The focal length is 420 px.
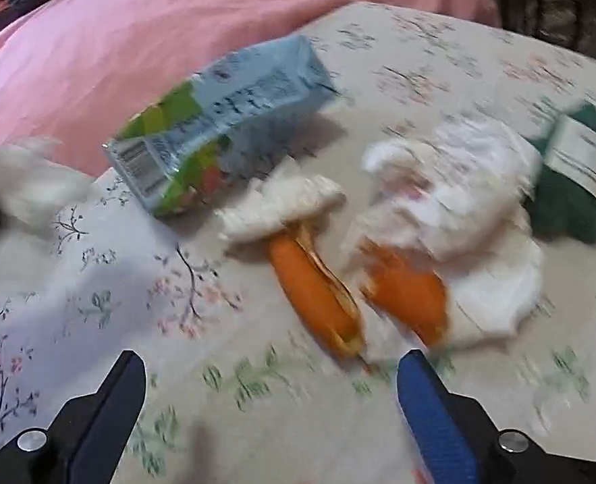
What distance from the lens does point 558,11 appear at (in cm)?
89.3

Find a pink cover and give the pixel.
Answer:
(163,34)

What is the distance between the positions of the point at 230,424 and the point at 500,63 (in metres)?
0.288

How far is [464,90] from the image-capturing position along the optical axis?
0.245m

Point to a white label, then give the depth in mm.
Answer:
(575,169), 147 mm

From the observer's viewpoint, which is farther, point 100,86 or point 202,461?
point 100,86

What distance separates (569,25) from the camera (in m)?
0.892

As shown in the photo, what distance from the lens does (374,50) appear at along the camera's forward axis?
292 mm

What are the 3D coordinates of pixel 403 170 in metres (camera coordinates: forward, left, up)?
(0.166, -0.044, 0.029)

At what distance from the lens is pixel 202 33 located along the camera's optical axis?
0.302 metres

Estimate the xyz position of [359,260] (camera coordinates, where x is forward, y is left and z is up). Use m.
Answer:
(0.163, -0.024, -0.007)

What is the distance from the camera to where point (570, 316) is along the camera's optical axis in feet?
0.465

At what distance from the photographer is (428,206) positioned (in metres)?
0.147

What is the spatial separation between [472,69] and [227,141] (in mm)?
188

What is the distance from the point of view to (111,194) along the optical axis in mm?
232

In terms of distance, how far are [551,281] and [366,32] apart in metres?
0.254

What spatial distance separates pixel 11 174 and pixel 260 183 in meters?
0.116

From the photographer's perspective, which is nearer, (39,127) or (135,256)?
(135,256)
